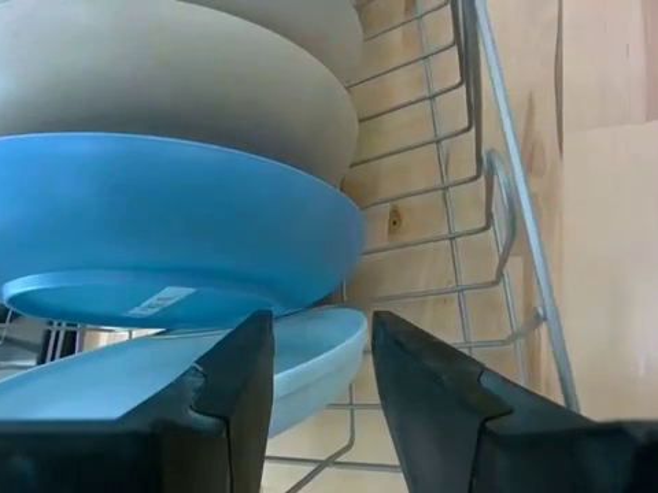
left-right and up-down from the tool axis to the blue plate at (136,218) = left: 2.1 inches / up: 0.8 inches
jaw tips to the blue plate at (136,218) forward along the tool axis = 1.2 inches
